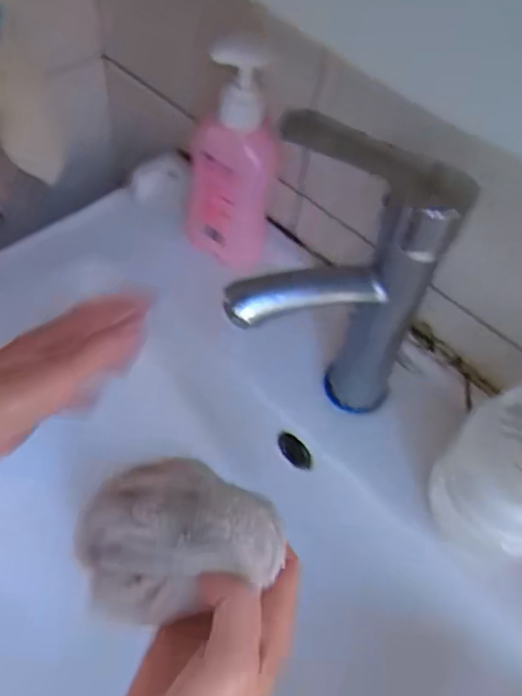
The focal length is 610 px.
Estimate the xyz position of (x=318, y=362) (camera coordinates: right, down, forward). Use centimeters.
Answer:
(4.4, 1.1, 46.6)

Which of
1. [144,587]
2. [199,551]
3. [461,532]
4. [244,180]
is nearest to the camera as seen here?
[199,551]

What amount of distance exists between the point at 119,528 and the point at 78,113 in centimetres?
49.6

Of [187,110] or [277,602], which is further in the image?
[187,110]

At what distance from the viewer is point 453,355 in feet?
1.536

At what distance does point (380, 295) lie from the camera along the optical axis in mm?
366

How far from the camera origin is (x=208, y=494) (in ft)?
0.998

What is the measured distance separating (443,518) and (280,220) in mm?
280

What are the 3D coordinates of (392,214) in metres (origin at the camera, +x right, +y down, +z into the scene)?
(0.072, -0.074, 0.342)

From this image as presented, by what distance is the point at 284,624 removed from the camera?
0.294 m

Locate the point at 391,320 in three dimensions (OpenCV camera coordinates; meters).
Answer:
(0.089, -0.018, 0.417)

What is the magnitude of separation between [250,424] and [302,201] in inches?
7.29

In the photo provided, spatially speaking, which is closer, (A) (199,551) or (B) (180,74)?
(A) (199,551)

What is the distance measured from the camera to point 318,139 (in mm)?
316

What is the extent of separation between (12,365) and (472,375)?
1.067 ft

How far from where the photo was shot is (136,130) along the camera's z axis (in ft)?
2.067

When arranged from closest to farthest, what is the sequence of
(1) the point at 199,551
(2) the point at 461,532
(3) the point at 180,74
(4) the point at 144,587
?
(1) the point at 199,551 < (4) the point at 144,587 < (2) the point at 461,532 < (3) the point at 180,74

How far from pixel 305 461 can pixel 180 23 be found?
35.5 centimetres

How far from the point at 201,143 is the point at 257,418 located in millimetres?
212

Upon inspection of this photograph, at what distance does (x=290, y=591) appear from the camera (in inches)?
11.94

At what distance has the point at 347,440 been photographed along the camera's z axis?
45.7 centimetres

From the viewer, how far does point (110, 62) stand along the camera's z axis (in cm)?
58.7

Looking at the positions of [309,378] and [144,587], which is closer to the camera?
[144,587]
